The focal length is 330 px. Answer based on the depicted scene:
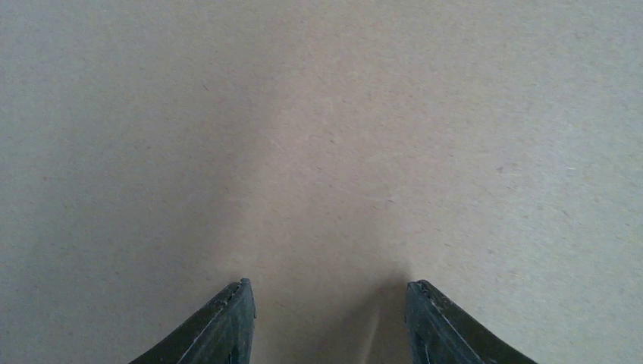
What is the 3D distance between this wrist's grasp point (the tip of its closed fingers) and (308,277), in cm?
1.6

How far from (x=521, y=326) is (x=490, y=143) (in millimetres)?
60

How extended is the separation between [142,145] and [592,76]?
0.16 meters

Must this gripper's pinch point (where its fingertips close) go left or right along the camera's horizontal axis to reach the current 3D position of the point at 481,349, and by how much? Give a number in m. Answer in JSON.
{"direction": "right", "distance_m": 0.026}

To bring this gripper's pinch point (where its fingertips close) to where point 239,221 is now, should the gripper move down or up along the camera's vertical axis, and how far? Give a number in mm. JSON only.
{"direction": "up", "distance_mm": 20}

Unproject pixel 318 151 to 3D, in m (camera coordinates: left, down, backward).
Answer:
(0.002, -0.010, -0.115)

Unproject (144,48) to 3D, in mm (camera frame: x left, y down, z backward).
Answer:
(68, -51, -124)

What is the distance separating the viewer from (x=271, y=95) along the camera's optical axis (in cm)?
11.9

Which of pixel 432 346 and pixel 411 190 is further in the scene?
pixel 411 190

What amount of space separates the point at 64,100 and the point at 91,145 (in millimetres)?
22

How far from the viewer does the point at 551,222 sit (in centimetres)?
10.8

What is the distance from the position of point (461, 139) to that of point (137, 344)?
0.13 metres

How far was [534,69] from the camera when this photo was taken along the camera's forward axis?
0.12 metres

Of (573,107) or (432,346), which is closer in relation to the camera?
(432,346)

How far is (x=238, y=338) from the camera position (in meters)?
0.08

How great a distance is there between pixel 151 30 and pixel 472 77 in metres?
0.12

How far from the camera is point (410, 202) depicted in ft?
0.36

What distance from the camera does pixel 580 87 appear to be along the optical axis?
11.3cm

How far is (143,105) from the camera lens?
12.1 cm

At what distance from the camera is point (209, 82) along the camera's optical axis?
4.75 inches

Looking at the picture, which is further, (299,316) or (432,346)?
(299,316)

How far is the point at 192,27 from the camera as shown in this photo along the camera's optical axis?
124 mm

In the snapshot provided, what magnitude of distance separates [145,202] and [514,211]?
12.7cm

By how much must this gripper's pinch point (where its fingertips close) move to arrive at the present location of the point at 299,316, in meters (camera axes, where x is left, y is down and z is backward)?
(0.009, 0.010, -0.013)

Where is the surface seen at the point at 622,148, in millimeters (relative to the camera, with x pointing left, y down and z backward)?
(-101, -11, -109)
